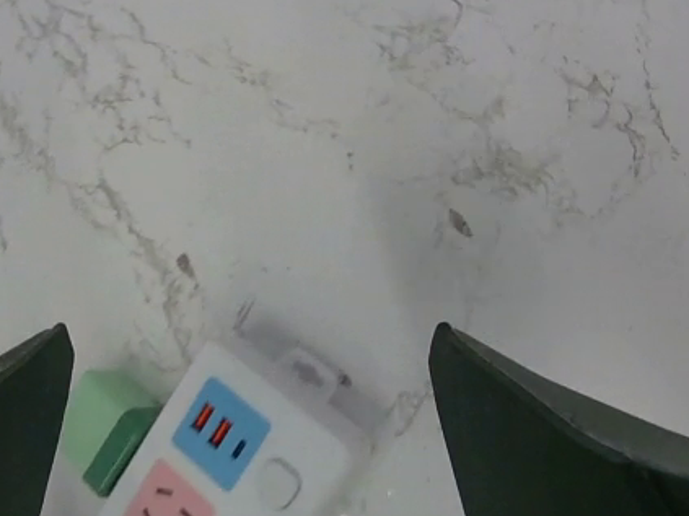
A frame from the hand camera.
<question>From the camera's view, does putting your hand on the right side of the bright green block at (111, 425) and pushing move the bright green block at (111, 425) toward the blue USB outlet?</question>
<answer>no</answer>
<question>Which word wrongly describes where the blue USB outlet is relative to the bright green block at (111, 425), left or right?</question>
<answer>left</answer>
